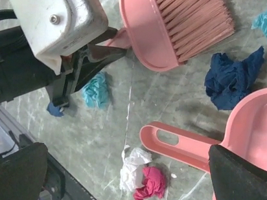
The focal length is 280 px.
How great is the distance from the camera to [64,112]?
0.481 m

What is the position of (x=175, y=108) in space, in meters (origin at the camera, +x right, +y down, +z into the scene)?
(0.044, 0.010, 0.291)

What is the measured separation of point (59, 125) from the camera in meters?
0.509

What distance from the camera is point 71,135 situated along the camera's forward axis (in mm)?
480

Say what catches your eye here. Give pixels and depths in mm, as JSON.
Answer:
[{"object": "paper scraps", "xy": [231, 75], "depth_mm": 215}]

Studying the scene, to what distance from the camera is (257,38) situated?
0.713ft

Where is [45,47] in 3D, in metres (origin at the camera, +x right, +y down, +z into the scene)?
(-0.055, -0.033, 0.176)

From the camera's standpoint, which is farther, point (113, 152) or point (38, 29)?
point (113, 152)

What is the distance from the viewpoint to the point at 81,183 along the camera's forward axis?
48.4 cm

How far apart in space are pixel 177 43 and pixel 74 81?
106mm

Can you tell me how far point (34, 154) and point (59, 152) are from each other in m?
0.412

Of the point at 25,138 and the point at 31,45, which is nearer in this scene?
the point at 31,45

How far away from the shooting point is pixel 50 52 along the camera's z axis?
18.6 cm

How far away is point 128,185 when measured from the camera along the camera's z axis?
1.122 feet

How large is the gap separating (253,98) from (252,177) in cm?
11.4

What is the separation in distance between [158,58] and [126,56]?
57mm

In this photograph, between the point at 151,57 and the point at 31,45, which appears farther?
the point at 151,57

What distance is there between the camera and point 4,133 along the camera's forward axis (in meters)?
0.762
